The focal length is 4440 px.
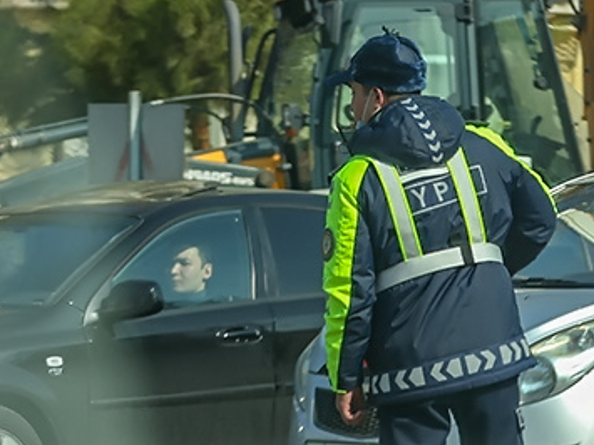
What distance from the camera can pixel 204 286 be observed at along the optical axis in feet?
65.7

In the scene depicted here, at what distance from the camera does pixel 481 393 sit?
12.4 meters

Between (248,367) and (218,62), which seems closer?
(248,367)

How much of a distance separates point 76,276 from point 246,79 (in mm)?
12101

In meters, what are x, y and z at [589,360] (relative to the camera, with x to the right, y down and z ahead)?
(1.02, 0.48, 15.52)

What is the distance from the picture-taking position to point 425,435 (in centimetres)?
1248

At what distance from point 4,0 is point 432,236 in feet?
95.1

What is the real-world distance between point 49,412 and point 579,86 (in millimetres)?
31234

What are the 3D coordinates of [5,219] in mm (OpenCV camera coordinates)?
(-1343, -12, 20495)

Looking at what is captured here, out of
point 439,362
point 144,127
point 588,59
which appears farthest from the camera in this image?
point 588,59

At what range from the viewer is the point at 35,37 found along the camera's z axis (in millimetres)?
37826

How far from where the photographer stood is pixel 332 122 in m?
29.0

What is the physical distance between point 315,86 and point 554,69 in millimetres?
2002

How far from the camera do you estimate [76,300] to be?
18910 millimetres

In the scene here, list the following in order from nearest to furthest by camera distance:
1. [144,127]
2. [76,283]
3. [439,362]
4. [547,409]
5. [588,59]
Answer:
[439,362], [547,409], [76,283], [144,127], [588,59]

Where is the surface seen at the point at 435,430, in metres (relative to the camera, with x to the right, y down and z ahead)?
(0.39, 0.59, 12.52)

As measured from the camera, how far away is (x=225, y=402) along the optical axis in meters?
19.6

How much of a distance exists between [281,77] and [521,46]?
5.59 ft

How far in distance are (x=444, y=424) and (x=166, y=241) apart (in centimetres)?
739

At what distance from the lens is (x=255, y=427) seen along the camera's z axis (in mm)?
19803

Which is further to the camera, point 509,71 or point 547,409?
point 509,71

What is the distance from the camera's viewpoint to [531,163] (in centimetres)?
3021

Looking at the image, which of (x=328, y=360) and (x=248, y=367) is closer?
(x=328, y=360)
